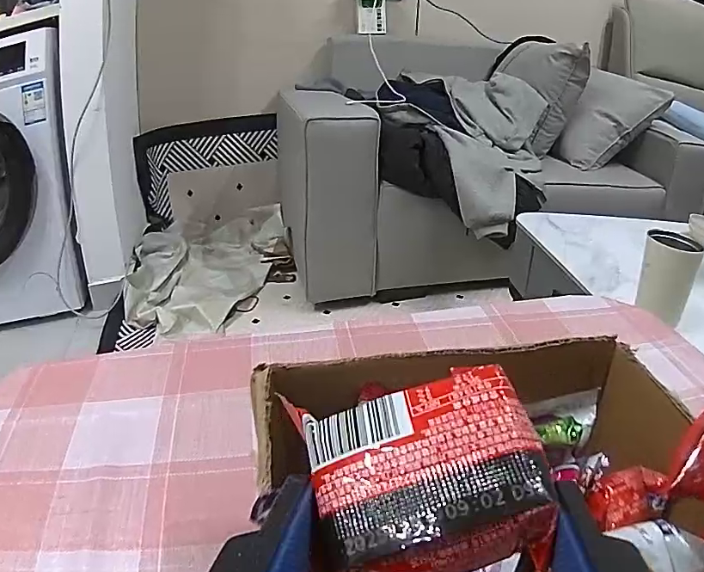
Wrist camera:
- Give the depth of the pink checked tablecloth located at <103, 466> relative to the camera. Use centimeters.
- 40.3 centimeters
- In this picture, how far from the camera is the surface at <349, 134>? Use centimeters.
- 158.5 centimeters
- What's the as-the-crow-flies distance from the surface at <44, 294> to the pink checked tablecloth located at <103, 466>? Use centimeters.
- 170.3 centimeters
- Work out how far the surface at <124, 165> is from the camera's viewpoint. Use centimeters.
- 199.7 centimeters
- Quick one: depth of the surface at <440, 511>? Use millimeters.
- 101 millimeters
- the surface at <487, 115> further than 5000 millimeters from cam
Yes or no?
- no
